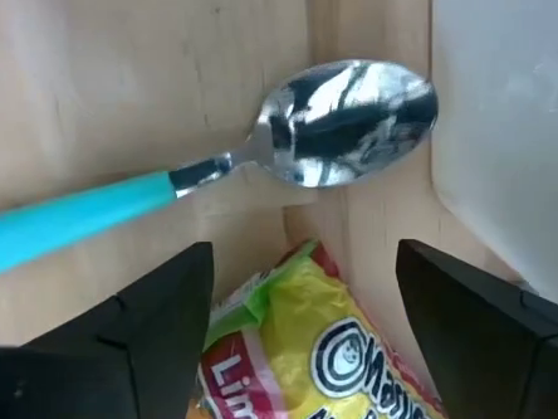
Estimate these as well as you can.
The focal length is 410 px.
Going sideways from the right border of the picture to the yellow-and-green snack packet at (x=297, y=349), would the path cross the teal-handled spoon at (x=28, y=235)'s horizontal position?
no
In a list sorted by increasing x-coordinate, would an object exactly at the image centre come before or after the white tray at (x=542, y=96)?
before
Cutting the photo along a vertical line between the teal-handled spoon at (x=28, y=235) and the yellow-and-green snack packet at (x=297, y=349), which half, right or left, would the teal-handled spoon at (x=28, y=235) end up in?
left
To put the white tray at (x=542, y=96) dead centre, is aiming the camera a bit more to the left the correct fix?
no
